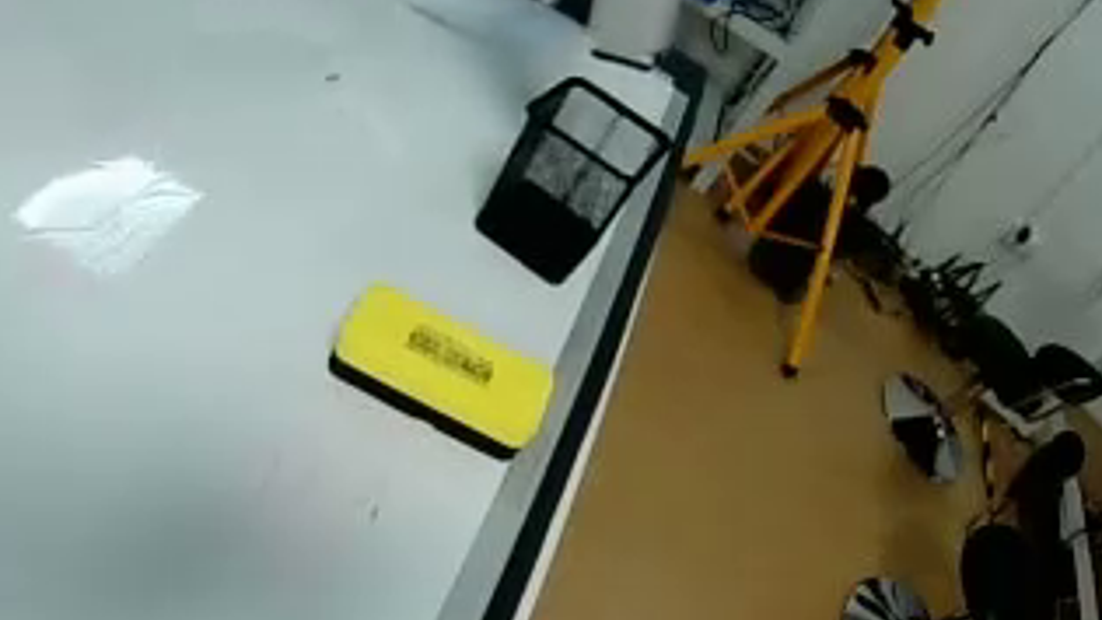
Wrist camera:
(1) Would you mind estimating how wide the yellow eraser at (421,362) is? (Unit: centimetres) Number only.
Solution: 5.2
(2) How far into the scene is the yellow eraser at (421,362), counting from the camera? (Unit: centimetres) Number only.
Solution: 36.5
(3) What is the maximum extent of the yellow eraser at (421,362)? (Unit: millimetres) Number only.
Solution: 111
